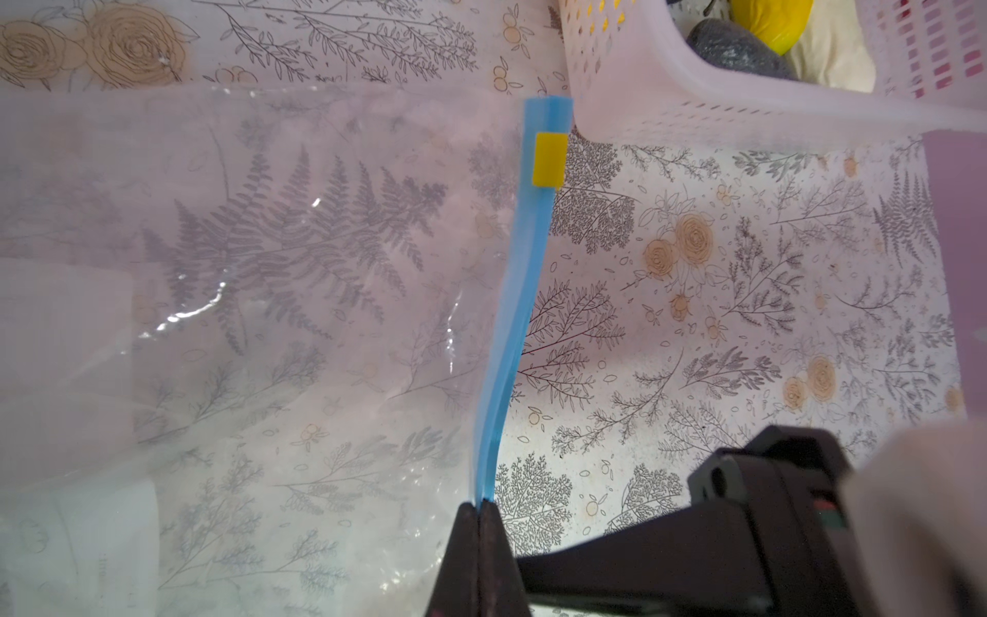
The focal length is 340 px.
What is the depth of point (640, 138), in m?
0.239
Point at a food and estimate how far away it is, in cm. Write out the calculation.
Pixel: (725, 43)
Endpoints: (690, 33), (789, 66)
Apparent size = sqrt((789 - 690)**2 + (66 - 33)**2) = 104 px
Actual size ~ 7.8 cm
Distance = focal length * actual size / apparent size = 340 * 7.8 / 104 = 25.5 cm
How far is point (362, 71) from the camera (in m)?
0.206
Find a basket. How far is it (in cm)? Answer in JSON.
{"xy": [649, 95], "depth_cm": 17.5}
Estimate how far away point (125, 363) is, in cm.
16.3
